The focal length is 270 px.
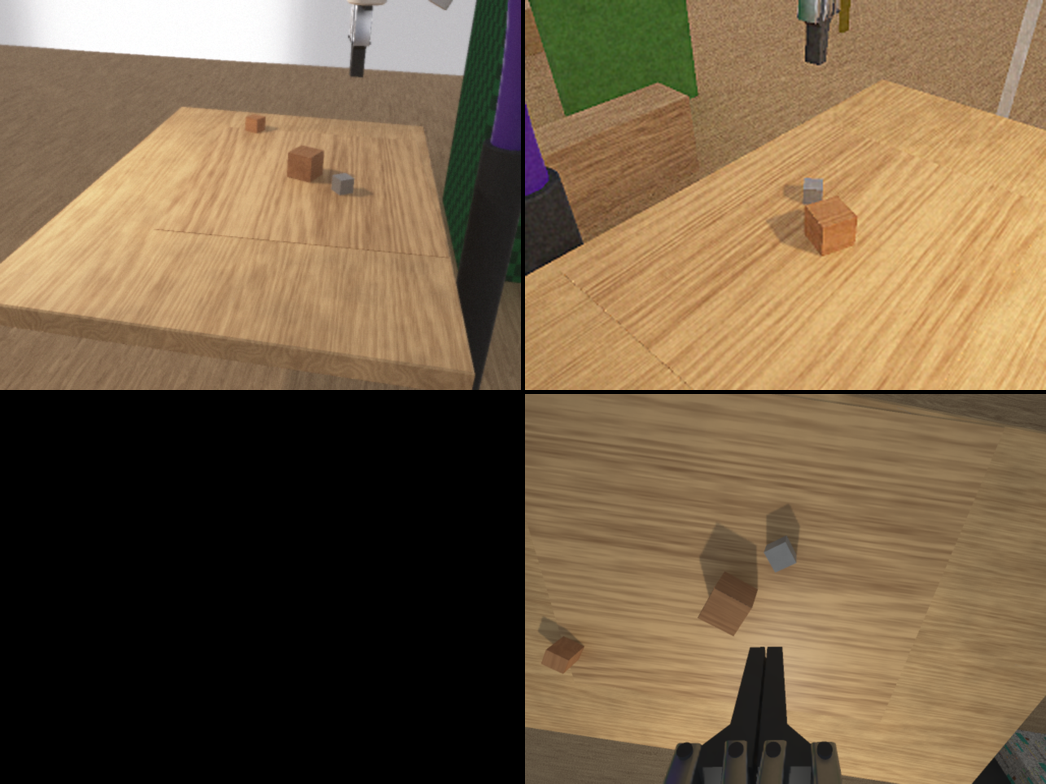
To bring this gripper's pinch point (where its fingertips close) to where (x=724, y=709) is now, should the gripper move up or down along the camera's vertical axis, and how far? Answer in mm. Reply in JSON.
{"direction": "down", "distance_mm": 148}

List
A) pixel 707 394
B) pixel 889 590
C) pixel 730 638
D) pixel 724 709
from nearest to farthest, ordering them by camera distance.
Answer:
pixel 707 394 → pixel 889 590 → pixel 730 638 → pixel 724 709

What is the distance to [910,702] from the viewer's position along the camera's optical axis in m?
0.386

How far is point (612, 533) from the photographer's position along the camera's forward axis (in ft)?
0.967

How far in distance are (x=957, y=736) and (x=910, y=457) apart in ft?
1.341

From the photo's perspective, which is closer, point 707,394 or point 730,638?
point 707,394

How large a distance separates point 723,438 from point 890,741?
47.0 cm

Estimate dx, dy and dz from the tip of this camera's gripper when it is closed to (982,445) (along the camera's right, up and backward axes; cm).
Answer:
(18.4, 16.2, -11.2)

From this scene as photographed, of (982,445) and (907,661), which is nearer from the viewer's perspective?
(982,445)

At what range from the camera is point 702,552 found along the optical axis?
300 mm

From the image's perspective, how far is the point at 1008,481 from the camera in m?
0.255

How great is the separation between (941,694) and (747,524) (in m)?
0.346

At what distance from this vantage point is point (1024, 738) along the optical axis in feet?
4.665

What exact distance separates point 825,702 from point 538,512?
0.416 m

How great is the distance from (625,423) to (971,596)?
1.297ft

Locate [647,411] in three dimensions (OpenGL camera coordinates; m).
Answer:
(-0.123, 0.159, -0.243)

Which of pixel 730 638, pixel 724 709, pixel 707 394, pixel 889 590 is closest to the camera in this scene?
pixel 707 394

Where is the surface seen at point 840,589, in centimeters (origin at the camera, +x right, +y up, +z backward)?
(6.4, 0.0, -31.1)

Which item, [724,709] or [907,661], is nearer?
[907,661]

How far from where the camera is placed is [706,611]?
0.282 metres

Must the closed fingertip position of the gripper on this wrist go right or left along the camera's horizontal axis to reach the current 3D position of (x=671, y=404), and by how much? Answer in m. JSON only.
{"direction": "left", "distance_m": 0.091}

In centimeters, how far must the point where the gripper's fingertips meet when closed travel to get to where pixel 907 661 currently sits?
28.6

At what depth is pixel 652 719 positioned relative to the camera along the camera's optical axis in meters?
0.429

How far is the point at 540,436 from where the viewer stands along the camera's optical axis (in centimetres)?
25.6

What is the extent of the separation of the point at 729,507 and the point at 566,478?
0.538 ft

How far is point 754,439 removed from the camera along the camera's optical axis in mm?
249

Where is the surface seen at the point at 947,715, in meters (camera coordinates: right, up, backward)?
(0.234, -0.183, -0.394)
